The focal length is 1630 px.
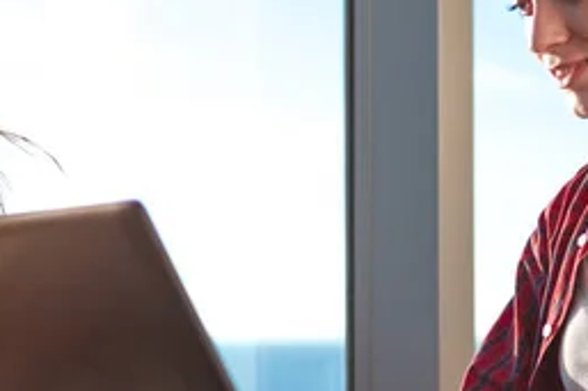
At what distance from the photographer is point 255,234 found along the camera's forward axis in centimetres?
254

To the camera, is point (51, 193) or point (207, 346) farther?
point (51, 193)

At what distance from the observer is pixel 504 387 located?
186 cm

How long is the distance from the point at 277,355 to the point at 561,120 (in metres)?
0.86

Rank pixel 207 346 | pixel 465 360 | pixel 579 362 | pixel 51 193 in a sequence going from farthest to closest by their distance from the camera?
pixel 465 360 → pixel 51 193 → pixel 579 362 → pixel 207 346

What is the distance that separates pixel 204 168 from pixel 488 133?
66 centimetres

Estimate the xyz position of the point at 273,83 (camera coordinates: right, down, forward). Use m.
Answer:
(-0.03, -0.18, 2.59)

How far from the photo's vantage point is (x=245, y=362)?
2.54 m

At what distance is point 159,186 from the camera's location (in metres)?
2.39

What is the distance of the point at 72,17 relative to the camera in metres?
2.28

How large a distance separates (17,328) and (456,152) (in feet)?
4.66

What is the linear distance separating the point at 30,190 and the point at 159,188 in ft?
0.82

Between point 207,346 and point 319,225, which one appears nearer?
point 207,346

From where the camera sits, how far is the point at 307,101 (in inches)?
104

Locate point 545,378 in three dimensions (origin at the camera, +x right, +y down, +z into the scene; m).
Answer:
(0.28, 0.20, 1.80)

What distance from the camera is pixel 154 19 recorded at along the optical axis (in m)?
2.40

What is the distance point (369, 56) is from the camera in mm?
2665

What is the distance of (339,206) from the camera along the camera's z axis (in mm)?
2677

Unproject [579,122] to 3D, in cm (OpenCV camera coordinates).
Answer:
(56, -14, 317)

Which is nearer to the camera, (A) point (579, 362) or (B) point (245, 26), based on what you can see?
(A) point (579, 362)

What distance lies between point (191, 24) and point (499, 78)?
71 cm

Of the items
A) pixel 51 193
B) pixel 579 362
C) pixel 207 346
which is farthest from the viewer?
pixel 51 193

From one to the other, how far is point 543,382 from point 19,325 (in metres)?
0.74
